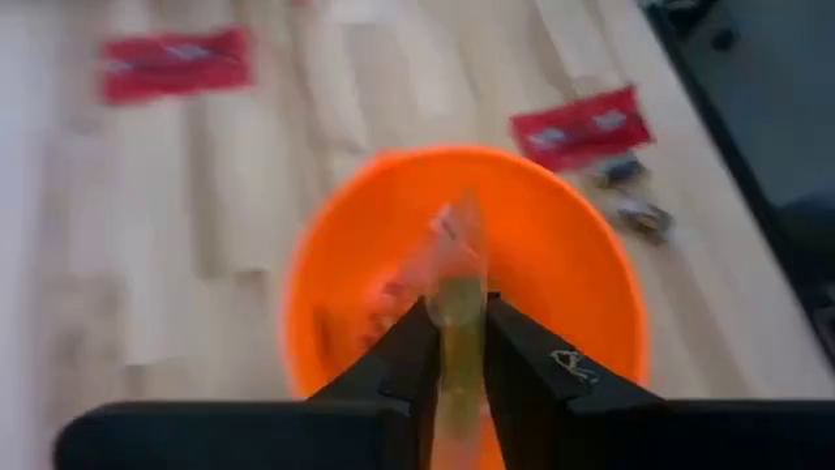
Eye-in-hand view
Prompt: Looking at this wrist-camera photo, should the end effector go up or down to be pointed right at the pale green-yellow wrapped candy @ (455,273)?
Options: down | up
Response: up

Prompt: How far laterally do the gripper fingers have to travel to be aligned with the pale green-yellow wrapped candy @ (455,273)?
Response: 0.002 m to the left.

